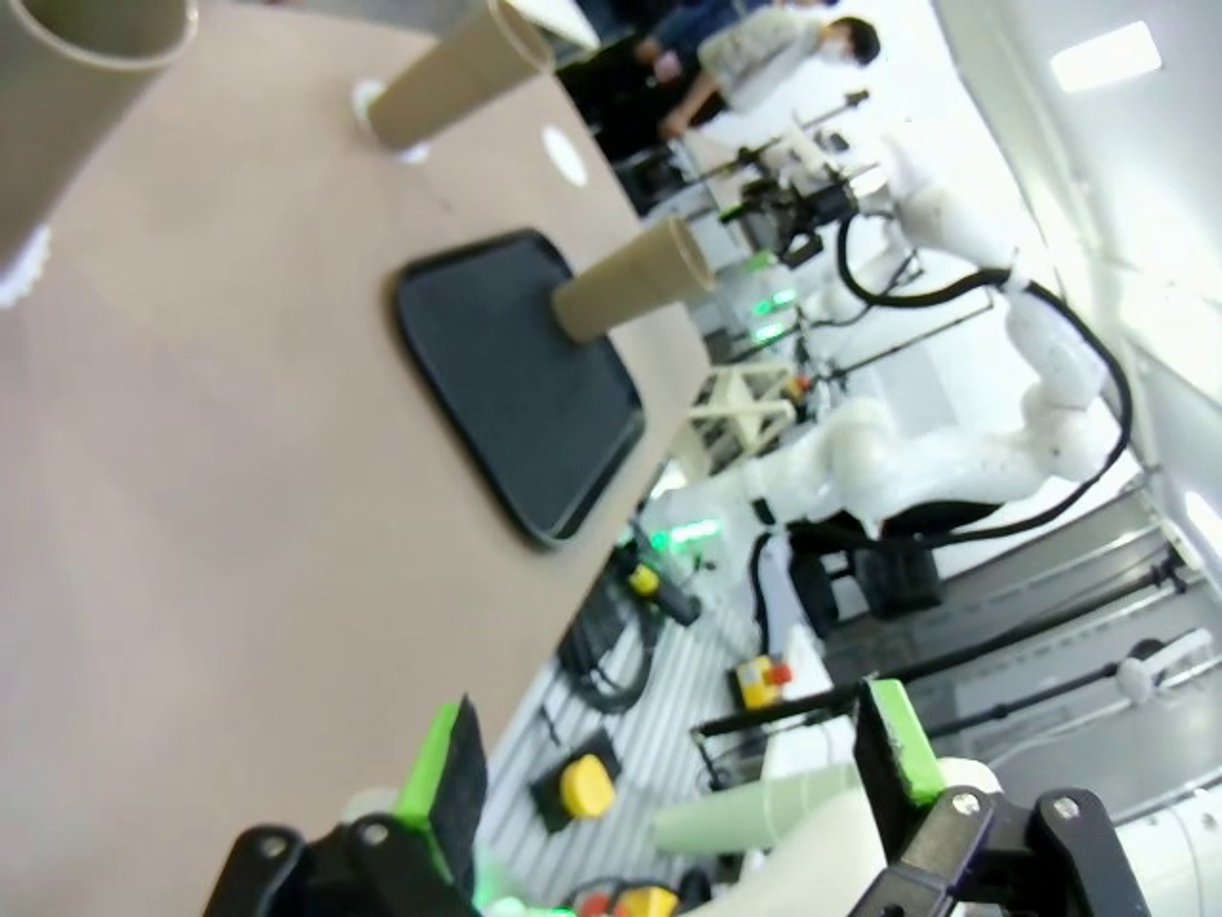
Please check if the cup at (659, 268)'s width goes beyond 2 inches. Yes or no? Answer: yes
